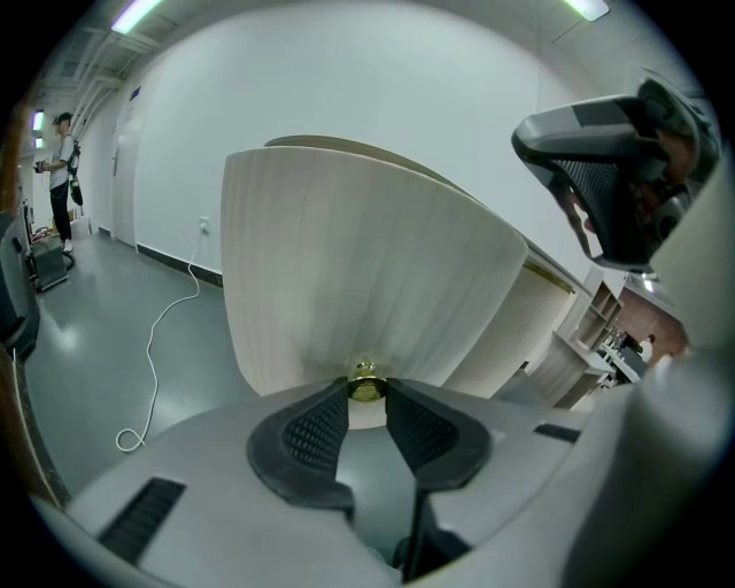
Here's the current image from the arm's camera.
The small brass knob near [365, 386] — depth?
about 10.2 cm

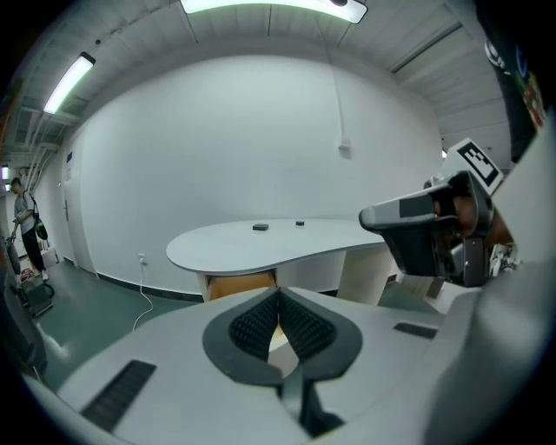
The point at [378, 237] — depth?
about 50.4 cm

